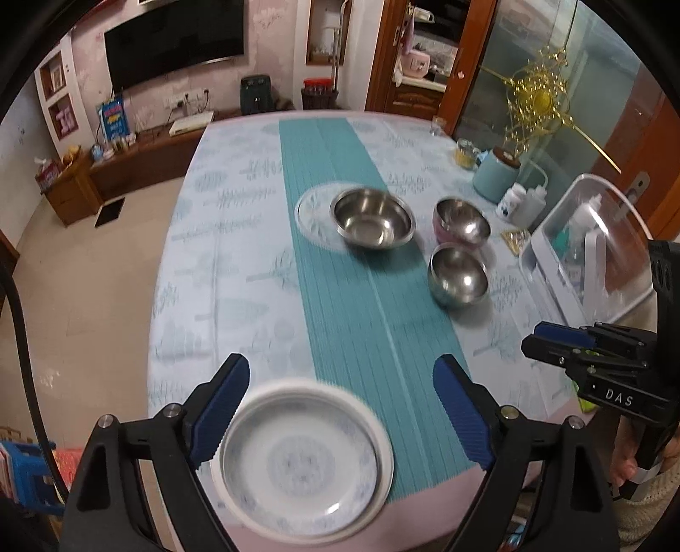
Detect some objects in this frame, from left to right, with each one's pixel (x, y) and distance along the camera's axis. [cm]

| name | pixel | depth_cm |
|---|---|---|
| white plate | [302, 462] | 26.4 |
| small stainless steel bowl | [369, 218] | 49.8 |
| small stainless steel bowl | [455, 219] | 48.0 |
| small stainless steel bowl | [457, 279] | 41.5 |
| glass jar | [466, 153] | 65.5 |
| white plastic bottle | [513, 197] | 51.4 |
| white plastic bottle | [534, 203] | 50.2 |

